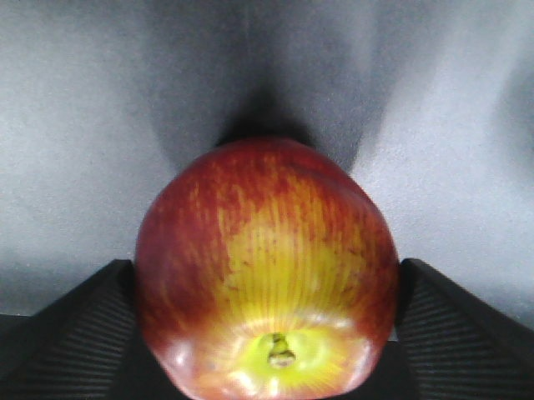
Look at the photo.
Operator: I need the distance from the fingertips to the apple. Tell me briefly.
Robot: 0.031 m.
